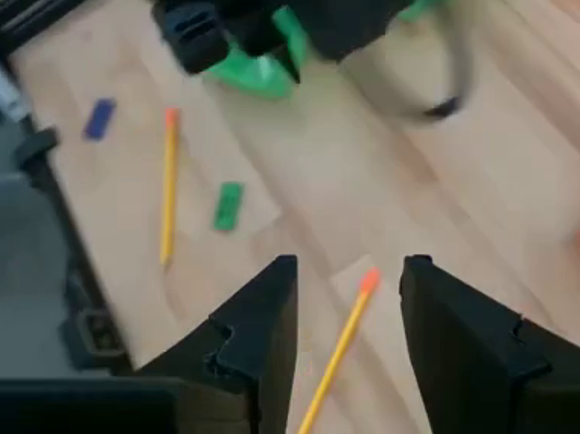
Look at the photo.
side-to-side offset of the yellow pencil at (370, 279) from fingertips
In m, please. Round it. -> 0.04 meters to the right
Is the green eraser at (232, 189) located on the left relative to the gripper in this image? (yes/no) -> Yes
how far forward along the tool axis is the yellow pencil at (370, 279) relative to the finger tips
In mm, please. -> ~283 millimeters
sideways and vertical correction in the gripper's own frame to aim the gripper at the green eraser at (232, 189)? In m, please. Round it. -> 0.09 meters to the left, 0.12 meters down
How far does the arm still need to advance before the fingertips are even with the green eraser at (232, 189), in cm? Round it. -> ~37 centimeters
